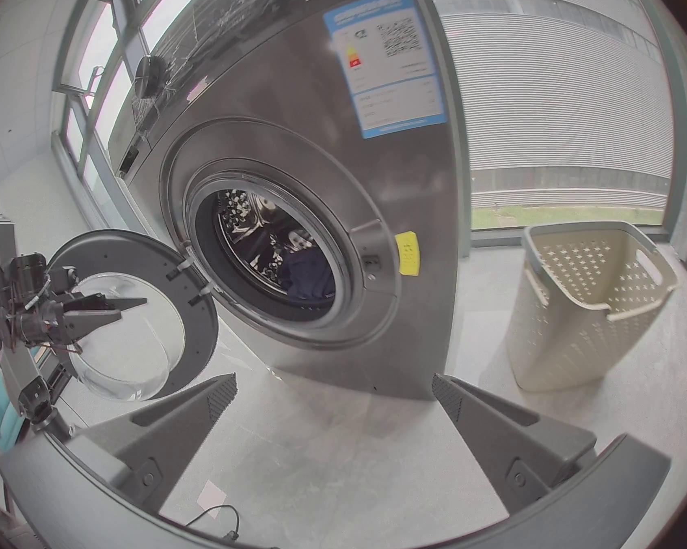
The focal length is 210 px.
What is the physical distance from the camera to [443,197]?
0.171 meters

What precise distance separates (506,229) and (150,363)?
4.505ft

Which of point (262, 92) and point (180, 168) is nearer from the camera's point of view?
point (262, 92)

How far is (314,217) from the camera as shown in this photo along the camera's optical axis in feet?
0.773

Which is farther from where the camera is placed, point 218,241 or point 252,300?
point 252,300

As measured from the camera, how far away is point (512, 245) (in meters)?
0.850

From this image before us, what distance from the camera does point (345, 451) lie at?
44.9 centimetres

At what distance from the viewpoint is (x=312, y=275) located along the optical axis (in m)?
0.452

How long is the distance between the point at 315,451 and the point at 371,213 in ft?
1.984

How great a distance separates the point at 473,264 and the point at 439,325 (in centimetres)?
72.8

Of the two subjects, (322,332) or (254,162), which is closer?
(254,162)

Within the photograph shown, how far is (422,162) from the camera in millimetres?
157

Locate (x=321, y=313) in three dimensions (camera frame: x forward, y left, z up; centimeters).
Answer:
(40.1, 4.2, -7.4)

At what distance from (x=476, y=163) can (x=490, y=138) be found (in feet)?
0.384

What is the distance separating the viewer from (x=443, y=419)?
0.445 metres

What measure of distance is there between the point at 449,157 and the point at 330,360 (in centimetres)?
46.0

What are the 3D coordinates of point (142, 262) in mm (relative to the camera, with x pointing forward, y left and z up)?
(311, 397, 22)

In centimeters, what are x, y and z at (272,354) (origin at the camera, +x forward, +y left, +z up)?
(60.4, 21.7, -24.9)

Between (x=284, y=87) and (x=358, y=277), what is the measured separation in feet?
0.748

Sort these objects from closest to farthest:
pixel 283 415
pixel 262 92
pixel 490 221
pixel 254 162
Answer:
pixel 262 92 < pixel 254 162 < pixel 283 415 < pixel 490 221

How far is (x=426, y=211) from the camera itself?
0.185 meters

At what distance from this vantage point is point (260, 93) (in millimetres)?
148

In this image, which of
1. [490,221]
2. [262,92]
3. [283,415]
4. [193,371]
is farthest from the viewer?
[490,221]
